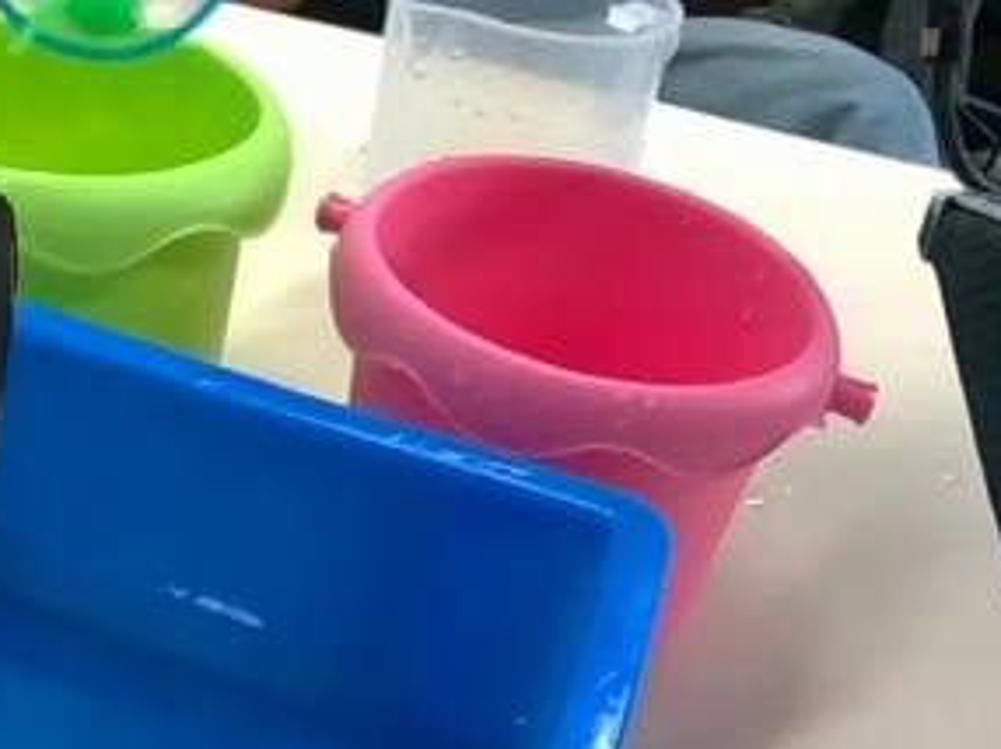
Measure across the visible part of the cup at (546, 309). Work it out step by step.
Physical size ≈ 10.2 cm
Endpoints: (379, 187), (758, 464)
Size in pixels = sqrt((758 - 379)^2 + (464 - 187)^2) = 469 px
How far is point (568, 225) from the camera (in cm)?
33.7
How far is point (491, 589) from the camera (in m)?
0.258
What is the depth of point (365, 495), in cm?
25.9
